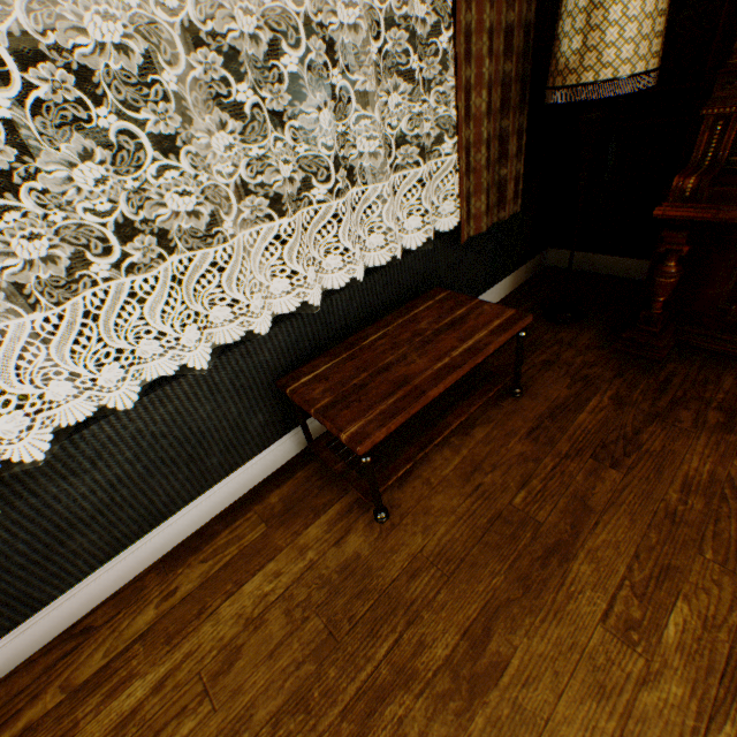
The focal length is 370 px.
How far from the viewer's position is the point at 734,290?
2033 mm

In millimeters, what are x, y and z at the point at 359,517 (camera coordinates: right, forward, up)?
(-41, 1755, -710)

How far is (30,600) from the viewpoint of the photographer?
4.75 ft

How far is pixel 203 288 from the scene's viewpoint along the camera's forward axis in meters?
1.83

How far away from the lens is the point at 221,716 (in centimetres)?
125

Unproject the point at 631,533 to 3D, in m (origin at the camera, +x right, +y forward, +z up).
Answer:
(1.06, 1.49, -0.67)

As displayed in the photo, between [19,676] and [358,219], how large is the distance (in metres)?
2.68

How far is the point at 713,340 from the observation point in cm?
219

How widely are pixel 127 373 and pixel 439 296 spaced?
5.38ft

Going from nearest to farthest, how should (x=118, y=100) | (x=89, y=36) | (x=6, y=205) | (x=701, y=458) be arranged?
(x=89, y=36) → (x=118, y=100) → (x=701, y=458) → (x=6, y=205)

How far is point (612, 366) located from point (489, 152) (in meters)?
1.51

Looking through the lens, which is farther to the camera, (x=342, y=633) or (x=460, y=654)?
(x=342, y=633)

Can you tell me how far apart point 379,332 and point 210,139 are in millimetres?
1116

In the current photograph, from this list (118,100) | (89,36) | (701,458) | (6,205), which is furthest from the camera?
(6,205)

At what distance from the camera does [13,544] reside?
1.34m

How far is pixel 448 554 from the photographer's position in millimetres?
1550

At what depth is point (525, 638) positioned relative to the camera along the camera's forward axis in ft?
4.20

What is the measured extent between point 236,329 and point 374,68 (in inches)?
55.4

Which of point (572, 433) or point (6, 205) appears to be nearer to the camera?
point (572, 433)

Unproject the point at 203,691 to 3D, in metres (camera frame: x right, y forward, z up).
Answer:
(-0.59, 1.32, -1.15)

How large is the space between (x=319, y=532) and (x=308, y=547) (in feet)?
0.27

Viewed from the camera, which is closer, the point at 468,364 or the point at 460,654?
the point at 460,654

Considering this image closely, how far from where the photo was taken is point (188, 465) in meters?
1.71
